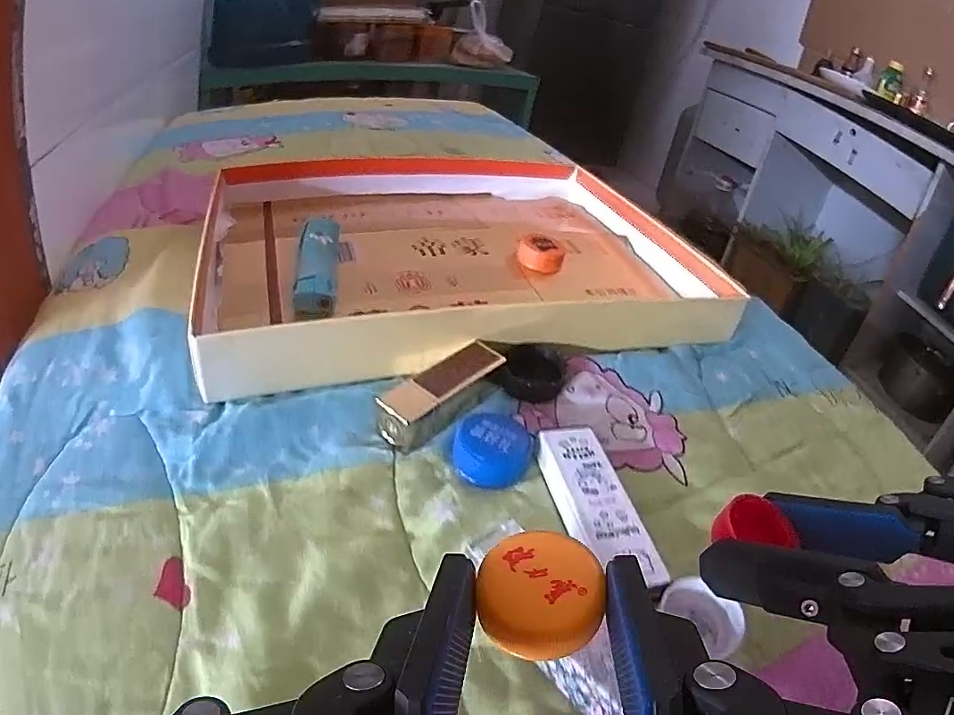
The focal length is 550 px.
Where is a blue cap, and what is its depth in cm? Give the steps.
Position in the image: (493, 448)
Opposite edges: (450, 450), (532, 450)
Size in pixels = 532 - 450 = 82 px
True size ≈ 3.1 cm
Depth = focal length · true size / size in pixels = 550 · 3.1 / 82 = 20.8 cm
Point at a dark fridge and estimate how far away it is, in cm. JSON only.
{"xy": [600, 4], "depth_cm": 179.6}
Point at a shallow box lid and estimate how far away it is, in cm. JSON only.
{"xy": [495, 325], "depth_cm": 24.1}
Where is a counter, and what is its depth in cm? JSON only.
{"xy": [894, 156], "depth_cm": 96.7}
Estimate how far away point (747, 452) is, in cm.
25.4
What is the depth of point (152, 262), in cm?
26.5
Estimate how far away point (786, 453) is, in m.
0.259
